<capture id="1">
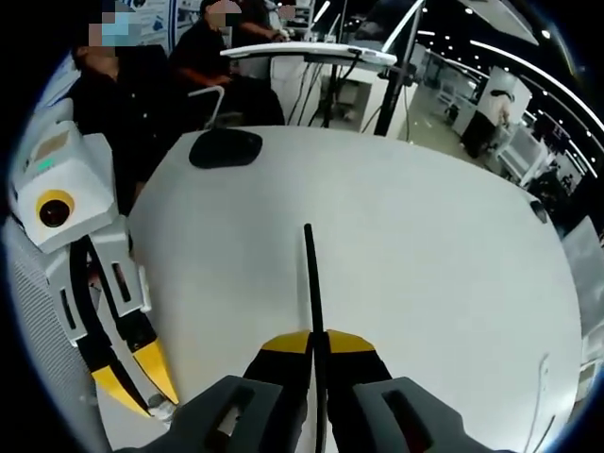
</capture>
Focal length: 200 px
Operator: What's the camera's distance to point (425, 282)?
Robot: 0.163 m.
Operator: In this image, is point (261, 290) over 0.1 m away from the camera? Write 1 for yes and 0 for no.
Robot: 1
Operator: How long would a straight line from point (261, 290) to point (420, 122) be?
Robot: 3.517 m.
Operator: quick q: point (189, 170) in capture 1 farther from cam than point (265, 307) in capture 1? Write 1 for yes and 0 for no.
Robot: 1
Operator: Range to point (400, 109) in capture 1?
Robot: 1.373 m.
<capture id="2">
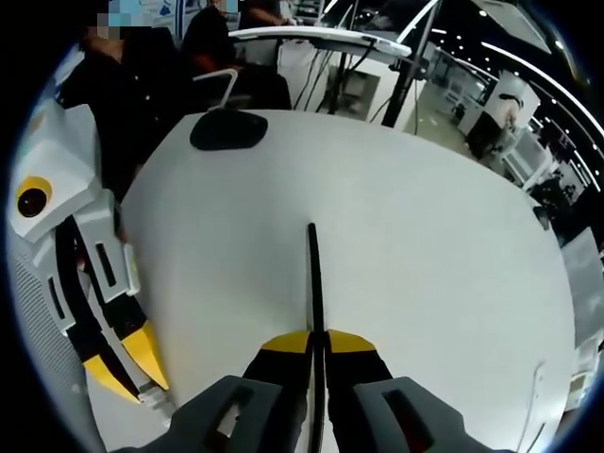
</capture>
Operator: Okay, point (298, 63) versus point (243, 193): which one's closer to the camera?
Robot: Point (243, 193).
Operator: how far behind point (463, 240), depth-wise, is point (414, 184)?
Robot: 0.033 m.
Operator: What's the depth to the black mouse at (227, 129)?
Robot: 0.192 m.
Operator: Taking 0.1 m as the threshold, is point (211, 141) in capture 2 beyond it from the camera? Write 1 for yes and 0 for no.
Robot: 1
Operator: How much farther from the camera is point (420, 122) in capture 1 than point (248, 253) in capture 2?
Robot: 2.368 m.
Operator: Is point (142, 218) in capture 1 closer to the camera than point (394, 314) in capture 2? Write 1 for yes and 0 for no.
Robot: 0
